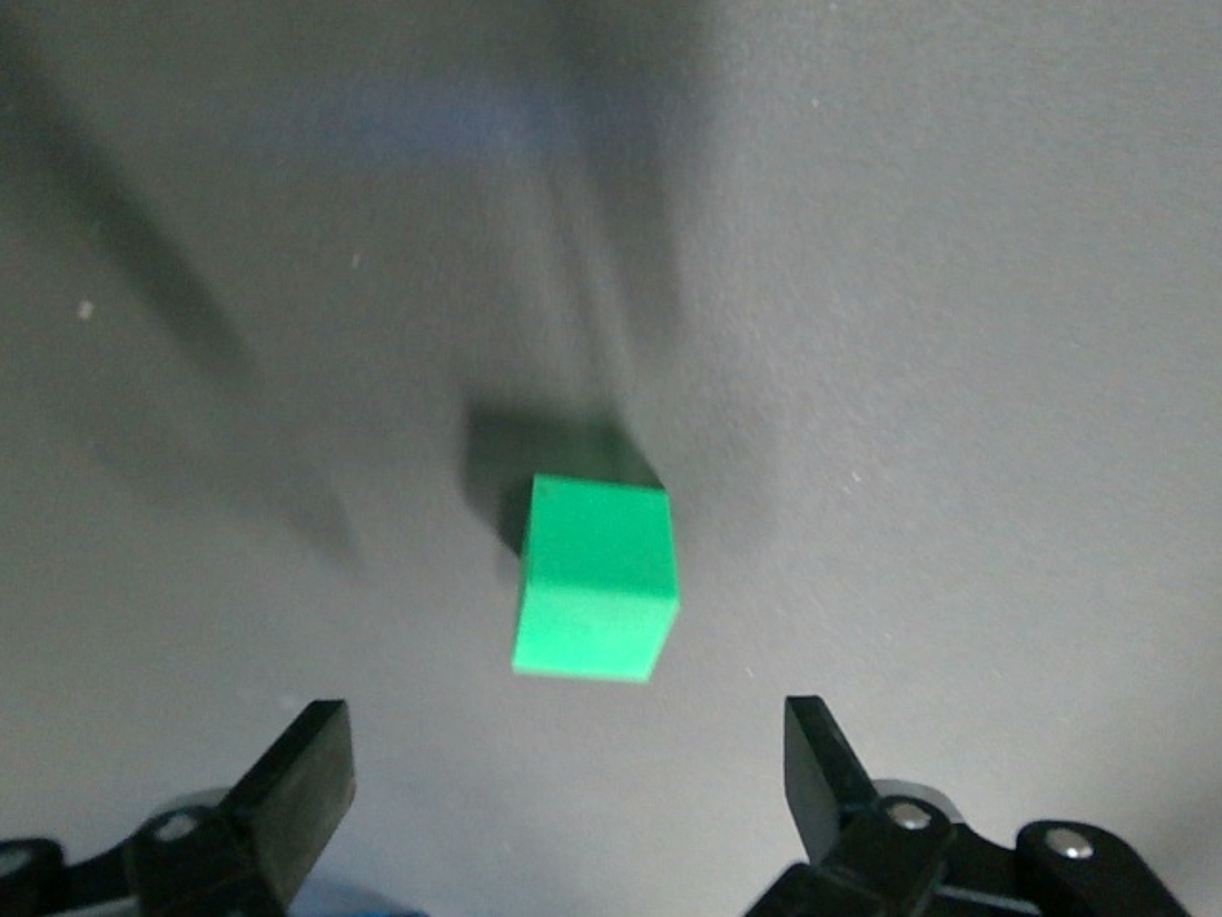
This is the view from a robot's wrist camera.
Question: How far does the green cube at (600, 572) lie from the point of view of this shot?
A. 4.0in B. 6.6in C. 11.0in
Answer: B.

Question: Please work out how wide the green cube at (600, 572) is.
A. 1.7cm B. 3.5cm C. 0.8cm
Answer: B.

